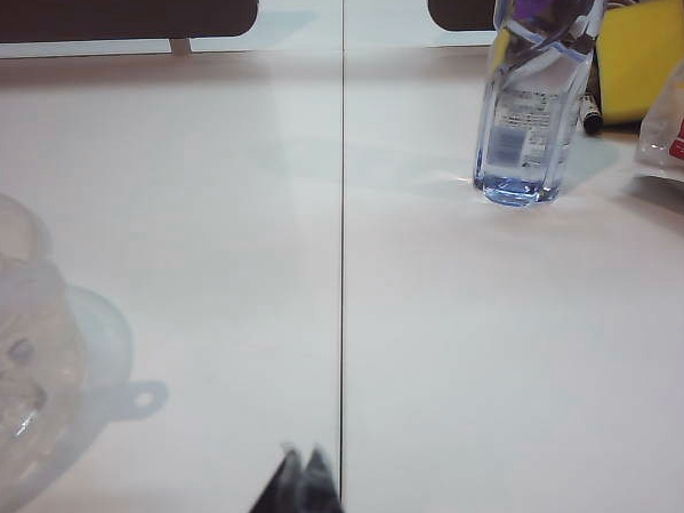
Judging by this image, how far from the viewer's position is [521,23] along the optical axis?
11.89 inches

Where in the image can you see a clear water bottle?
[530,98]

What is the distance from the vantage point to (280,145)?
450 mm

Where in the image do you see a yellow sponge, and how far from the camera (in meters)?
[643, 37], 0.430 meters

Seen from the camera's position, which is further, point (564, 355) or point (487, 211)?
point (487, 211)

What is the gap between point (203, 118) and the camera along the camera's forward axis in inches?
19.72

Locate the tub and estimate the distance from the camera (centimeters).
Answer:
(17, 362), 21.4 centimeters

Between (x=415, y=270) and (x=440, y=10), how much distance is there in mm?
423

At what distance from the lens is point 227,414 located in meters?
0.24

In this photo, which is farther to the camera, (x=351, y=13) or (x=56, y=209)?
(x=351, y=13)

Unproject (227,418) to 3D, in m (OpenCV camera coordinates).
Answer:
(-0.052, 0.073, 0.237)

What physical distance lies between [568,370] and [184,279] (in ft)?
0.71

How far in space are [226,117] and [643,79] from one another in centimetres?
36.7

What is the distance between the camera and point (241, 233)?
350 millimetres

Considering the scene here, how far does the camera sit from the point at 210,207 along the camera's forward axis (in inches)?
14.82

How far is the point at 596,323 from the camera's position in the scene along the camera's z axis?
272 mm

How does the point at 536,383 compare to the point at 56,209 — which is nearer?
the point at 536,383

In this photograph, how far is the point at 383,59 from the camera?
61.2 centimetres

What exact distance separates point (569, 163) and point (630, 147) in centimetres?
6.3

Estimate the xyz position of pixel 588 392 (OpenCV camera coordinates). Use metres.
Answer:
(0.114, 0.063, 0.239)
